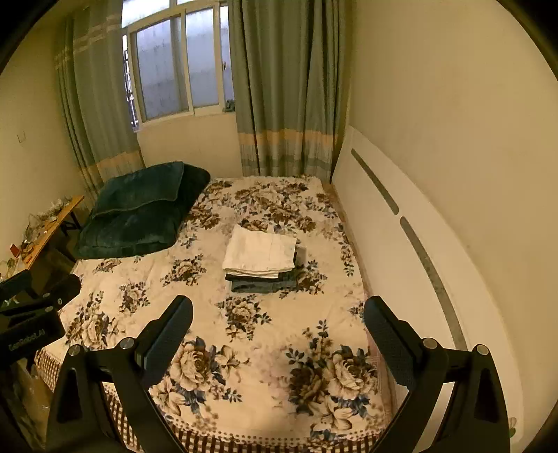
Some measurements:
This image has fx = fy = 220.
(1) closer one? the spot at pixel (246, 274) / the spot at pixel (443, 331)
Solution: Should be the spot at pixel (443, 331).
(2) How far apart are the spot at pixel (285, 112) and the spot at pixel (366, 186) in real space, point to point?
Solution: I get 0.944 m.
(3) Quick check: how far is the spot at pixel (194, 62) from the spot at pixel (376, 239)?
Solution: Roughly 2.063 m.
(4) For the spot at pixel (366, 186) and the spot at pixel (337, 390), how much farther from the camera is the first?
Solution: I'd say 0.552 m.
